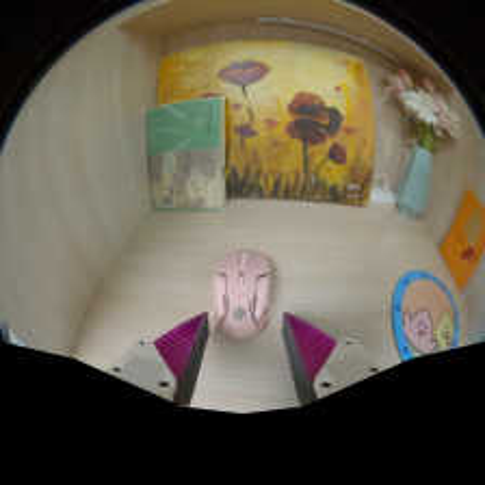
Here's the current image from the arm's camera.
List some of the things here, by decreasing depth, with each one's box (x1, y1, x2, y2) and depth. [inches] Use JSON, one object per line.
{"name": "white power adapter", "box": [370, 173, 396, 206], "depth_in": 15.6}
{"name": "green book", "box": [147, 97, 225, 210], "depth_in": 12.7}
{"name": "pink computer mouse", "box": [214, 251, 273, 340], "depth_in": 8.0}

